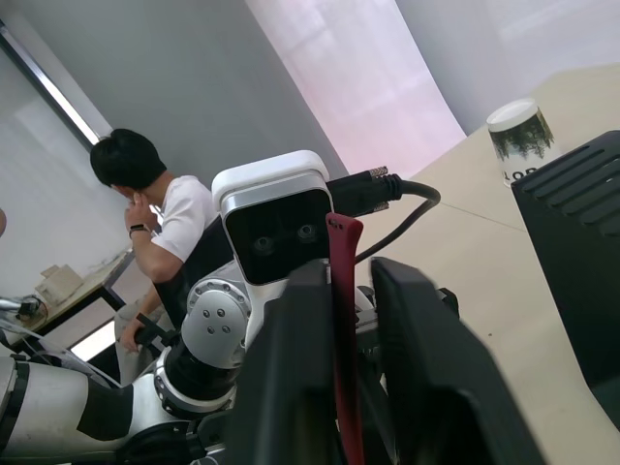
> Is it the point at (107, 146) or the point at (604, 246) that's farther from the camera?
point at (107, 146)
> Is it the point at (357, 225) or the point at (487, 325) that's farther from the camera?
point at (487, 325)
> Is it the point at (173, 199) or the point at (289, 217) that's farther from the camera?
point at (173, 199)
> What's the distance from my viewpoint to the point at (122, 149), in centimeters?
115.2
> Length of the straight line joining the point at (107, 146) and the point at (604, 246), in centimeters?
127.1
